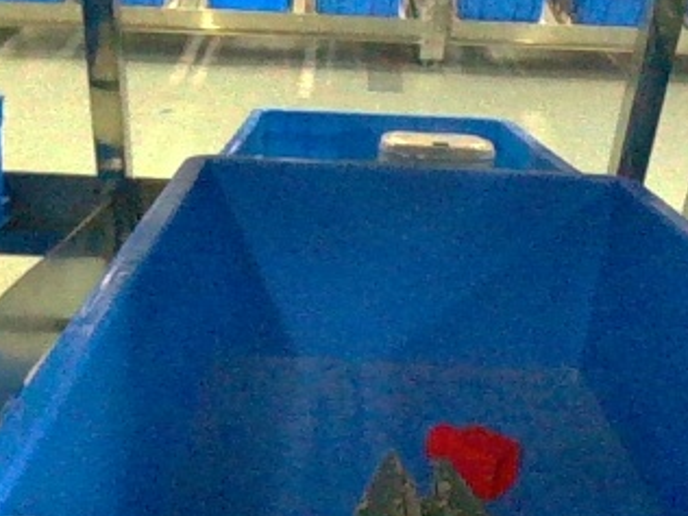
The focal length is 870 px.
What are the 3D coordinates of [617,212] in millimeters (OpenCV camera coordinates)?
(215, -36, 690)

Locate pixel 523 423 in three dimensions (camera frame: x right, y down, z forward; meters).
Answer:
(0.136, 0.126, 0.658)

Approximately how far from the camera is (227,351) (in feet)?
2.346

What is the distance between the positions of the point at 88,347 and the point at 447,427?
298mm

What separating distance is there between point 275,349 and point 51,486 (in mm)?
436

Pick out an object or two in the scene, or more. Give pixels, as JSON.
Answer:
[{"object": "red block", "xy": [475, 458]}]

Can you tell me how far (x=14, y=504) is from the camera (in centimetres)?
26.6

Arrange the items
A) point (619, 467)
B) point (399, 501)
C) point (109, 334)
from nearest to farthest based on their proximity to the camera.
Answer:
point (399, 501), point (109, 334), point (619, 467)

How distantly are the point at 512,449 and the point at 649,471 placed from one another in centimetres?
9.9

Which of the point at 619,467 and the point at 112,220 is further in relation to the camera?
the point at 112,220

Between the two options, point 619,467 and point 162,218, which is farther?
point 619,467

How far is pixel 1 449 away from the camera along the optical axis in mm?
281

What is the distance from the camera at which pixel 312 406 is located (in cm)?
66.4

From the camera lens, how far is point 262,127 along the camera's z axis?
41.97 inches

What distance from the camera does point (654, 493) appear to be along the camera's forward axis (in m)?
0.568

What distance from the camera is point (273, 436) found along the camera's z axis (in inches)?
24.49

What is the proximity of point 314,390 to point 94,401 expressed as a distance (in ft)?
1.118

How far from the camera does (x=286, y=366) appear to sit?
715mm
